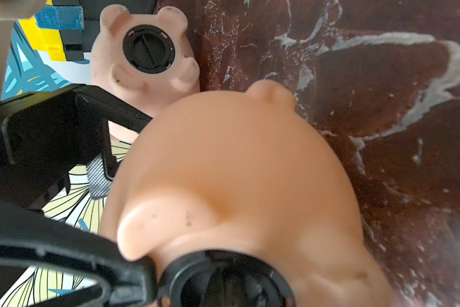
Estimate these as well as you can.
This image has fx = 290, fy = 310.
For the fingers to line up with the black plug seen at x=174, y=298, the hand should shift 1.5cm to the left.
